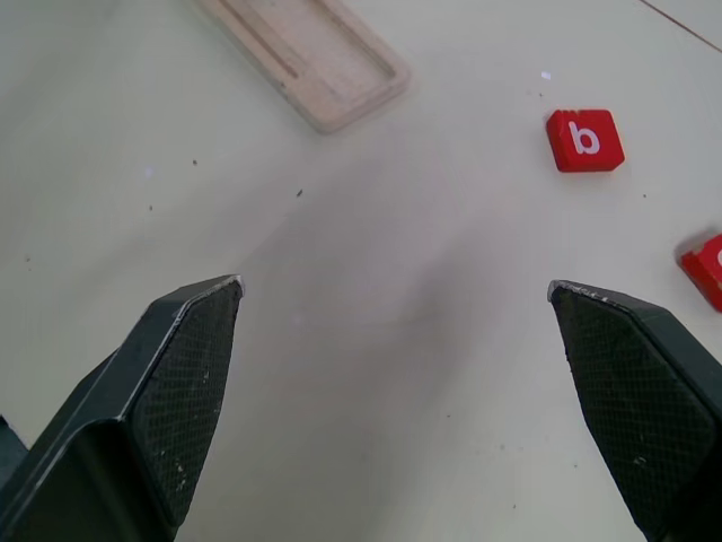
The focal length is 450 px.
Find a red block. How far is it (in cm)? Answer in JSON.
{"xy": [584, 141], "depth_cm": 21.1}
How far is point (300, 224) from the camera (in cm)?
18.8
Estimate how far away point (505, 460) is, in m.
0.155
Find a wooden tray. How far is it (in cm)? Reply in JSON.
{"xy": [322, 57], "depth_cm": 22.8}
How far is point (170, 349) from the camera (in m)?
0.065
